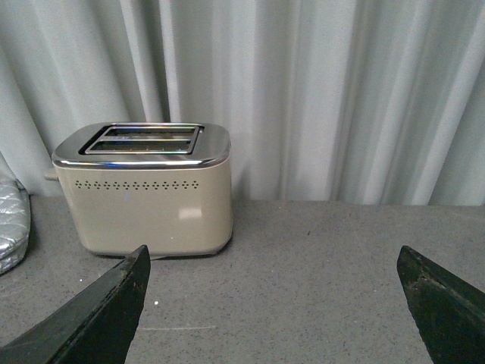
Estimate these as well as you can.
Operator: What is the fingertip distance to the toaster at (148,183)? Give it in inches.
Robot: 13.2
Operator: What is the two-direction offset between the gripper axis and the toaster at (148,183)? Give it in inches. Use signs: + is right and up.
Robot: [-5.3, -5.2]
